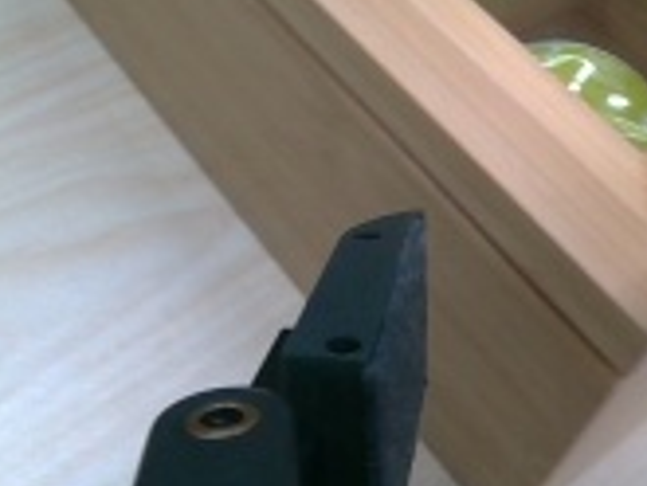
Camera-to-pixel (115, 229) range?

The camera is 8.7 in from pixel (115, 229).

how far away is pixel (264, 33) from the camera in this shot

Around 6.4 in.

Tell me the distance from the viewpoint to pixel (154, 99).

Looks like 9.3 in.

If you measured straight from the box at (319, 103) to pixel (154, 99) with a ruler, what would you get?

They're about 3.6 in apart.

Which of the box at (319, 103) and pixel (68, 48) is at the greater distance from the camera?

It would be pixel (68, 48).

What depth does the camera see pixel (582, 80) at?

It's roughly 7.0 in from the lens.

From the camera, how far is pixel (601, 331)?

Maybe 4.6 in.

